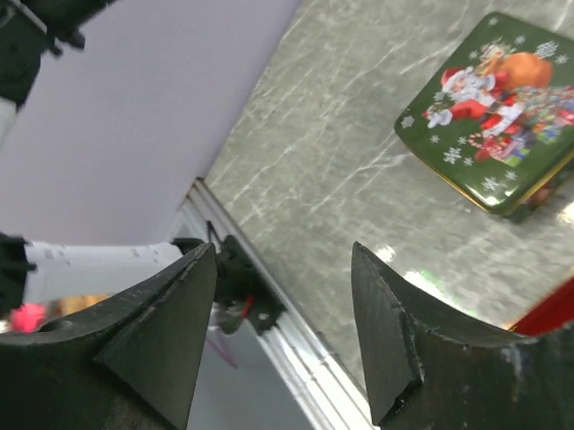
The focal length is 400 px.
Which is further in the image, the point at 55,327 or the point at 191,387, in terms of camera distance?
the point at 191,387

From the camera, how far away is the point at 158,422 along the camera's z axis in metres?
0.092

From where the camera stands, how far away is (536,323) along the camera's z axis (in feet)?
1.281

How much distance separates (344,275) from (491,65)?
12.53 inches

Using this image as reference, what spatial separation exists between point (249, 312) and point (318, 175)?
0.254 meters

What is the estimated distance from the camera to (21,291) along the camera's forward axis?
452 mm

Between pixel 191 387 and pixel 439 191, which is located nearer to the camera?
pixel 191 387

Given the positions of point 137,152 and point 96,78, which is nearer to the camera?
point 96,78

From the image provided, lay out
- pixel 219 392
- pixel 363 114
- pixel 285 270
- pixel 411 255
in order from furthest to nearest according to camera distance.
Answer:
pixel 219 392, pixel 285 270, pixel 363 114, pixel 411 255

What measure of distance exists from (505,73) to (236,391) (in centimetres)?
59.7

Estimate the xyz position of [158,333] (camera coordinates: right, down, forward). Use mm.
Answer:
(-29, 27, 92)

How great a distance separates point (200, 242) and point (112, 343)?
58.2cm

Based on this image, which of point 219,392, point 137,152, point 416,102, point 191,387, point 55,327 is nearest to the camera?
point 55,327

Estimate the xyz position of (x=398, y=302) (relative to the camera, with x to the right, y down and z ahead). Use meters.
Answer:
(0.025, 0.020, 0.090)

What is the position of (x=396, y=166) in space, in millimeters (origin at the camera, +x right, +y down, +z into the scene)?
(150, -66, 542)

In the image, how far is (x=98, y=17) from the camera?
620 millimetres

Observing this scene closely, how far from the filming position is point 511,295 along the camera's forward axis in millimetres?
415

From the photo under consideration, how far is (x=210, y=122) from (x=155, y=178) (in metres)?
0.162

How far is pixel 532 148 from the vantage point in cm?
36.5

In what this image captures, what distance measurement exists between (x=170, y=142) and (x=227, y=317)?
35.9 cm

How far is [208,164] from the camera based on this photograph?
87.5cm

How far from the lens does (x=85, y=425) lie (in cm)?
6.6

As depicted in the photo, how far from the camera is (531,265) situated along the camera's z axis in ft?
1.336
